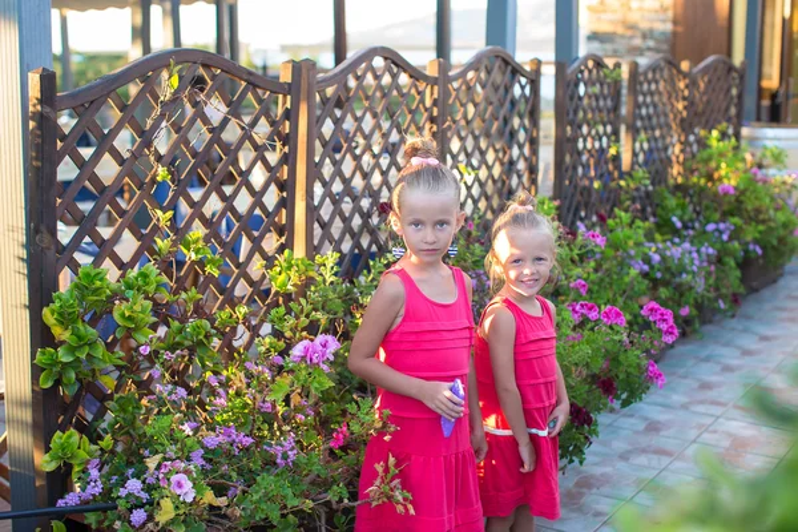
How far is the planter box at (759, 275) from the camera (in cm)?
746.9
